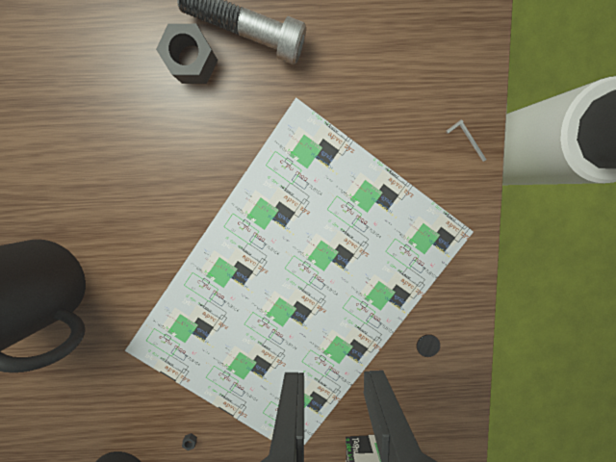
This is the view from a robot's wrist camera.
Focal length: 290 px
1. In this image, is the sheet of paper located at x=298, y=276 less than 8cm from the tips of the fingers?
Nope
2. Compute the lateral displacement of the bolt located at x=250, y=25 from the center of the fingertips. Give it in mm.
left by 56
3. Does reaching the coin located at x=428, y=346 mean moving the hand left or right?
right
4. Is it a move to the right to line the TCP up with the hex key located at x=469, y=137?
Yep
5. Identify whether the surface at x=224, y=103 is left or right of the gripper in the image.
left
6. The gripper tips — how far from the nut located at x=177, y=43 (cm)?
27.9
